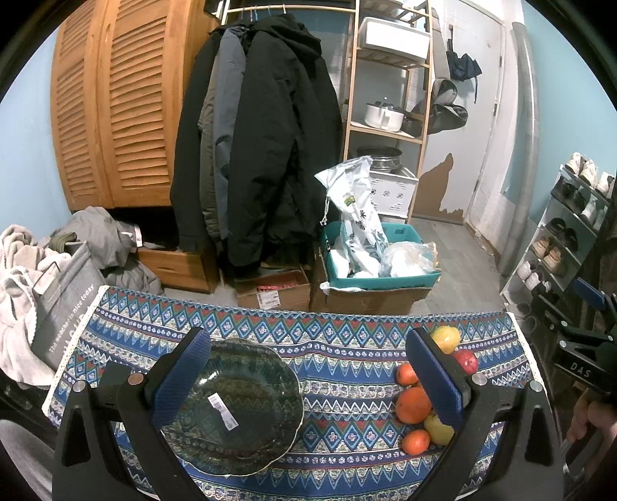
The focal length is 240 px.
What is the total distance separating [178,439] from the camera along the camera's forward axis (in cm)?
26.0

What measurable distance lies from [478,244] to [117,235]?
7.359 feet

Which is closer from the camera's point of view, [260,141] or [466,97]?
[260,141]

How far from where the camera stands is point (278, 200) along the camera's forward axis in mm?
700

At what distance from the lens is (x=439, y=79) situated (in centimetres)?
58.8

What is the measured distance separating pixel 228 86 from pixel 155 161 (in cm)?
34.9

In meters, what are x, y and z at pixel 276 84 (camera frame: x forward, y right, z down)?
(0.469, -0.077, -0.439)

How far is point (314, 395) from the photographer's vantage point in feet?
1.100

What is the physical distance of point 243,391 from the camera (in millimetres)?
354

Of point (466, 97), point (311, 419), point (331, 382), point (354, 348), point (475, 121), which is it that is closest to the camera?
point (311, 419)

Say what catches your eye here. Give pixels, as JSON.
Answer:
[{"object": "dark green glass plate", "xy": [247, 424]}]

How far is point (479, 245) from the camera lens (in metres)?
1.521

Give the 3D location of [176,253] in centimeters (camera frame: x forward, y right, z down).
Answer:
(83.2, -51.6, -2.5)

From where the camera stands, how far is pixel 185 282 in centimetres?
91.4

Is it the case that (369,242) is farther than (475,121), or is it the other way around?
(475,121)

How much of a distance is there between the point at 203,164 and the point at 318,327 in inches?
19.33

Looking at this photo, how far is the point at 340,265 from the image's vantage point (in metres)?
0.702

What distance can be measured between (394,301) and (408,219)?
360 millimetres
